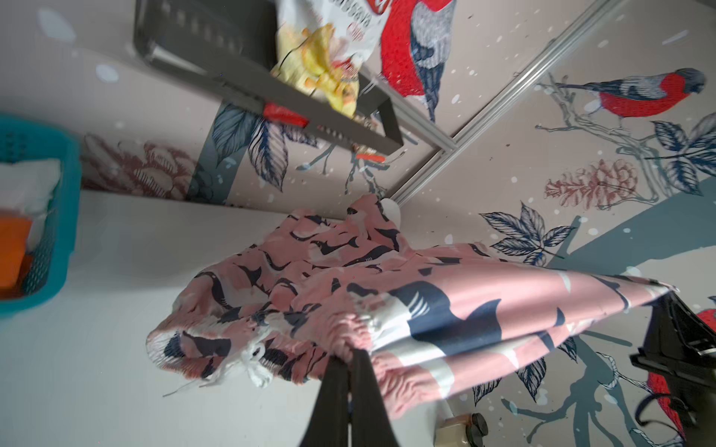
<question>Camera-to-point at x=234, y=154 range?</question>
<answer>550 mm</answer>
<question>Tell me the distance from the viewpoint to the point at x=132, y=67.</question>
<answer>366 mm</answer>
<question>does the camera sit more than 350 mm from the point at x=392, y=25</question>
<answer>yep</answer>
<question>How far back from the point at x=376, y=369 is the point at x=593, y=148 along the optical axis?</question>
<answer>493 mm</answer>
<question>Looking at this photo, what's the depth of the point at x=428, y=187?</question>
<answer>867 mm</answer>
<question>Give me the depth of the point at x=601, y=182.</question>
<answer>583 mm</answer>
